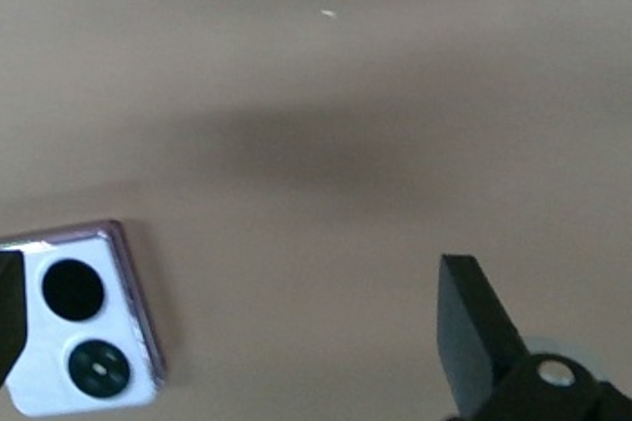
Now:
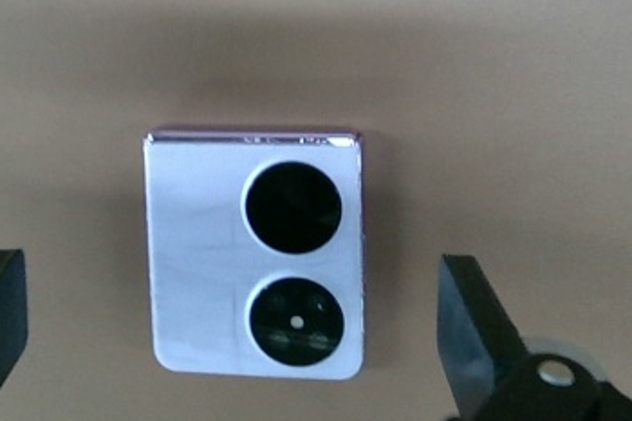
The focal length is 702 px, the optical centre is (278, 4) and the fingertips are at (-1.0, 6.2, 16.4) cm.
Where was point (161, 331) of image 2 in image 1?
[13, 390]
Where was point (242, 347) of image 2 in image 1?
[70, 392]
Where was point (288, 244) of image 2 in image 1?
[77, 316]
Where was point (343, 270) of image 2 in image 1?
[119, 327]
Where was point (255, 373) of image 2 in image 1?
[83, 408]
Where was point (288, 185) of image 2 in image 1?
[65, 275]
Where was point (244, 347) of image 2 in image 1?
[71, 392]
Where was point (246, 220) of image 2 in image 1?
[45, 304]
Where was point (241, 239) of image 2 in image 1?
[46, 318]
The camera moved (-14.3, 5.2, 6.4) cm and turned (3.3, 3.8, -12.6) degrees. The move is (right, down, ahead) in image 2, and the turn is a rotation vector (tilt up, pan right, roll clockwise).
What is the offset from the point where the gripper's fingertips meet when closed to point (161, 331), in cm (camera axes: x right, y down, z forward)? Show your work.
Same point in image 1: (13, 390)
Lens distortion: small
Without the rotation = (13, 390) rotated by (-3.3, -3.8, 12.6) degrees = (-140, 380)
Shift in x = -140 - 161 = -301 px
Pixels from centre = -140 - 278 = -418 px
Depth = (focal length * move right - pixels from centre * move ahead) / shift = (702 * (-14.3) - (-418) * 6.4) / (-301) = (-10038.6 - (-2675.2)) / (-301) = -7363.4 / (-301) = 24.5 cm
Right of the camera = (x - centre x) * depth / focal length = (161 - 278) * 24.5 / 702 = -4.1 cm
Down from the camera = (y - centre y) * depth / focal length = (331 - 4) * 24.5 / 702 = 11.4 cm
Offset = (right, down, depth) - fingertips = (-4.1, 11.4, 24.5) - (-1.0, 6.2, 16.4) = (-3.1, 5.2, 8.1) cm
Would the fingertips close on that exact spot? no
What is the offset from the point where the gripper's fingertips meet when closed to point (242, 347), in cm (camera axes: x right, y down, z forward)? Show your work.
Same point in image 1: (70, 392)
Lens distortion: small
Without the rotation = (70, 392) rotated by (-3.3, -3.8, 12.6) degrees = (-79, 393)
Shift in x = -79 - 242 = -321 px
Pixels from centre = -79 - 278 = -357 px
Depth = (focal length * move right - pixels from centre * move ahead) / shift = (702 * (-14.3) - (-357) * 6.4) / (-321) = (-10038.6 - (-2284.8)) / (-321) = -7753.8 / (-321) = 24.2 cm
Right of the camera = (x - centre x) * depth / focal length = (242 - 278) * 24.2 / 702 = -1.2 cm
Down from the camera = (y - centre y) * depth / focal length = (347 - 4) * 24.2 / 702 = 11.8 cm
Offset = (right, down, depth) - fingertips = (-1.2, 11.8, 24.2) - (-1.0, 6.2, 16.4) = (-0.2, 5.6, 7.8) cm
Would the fingertips close on that exact spot? no
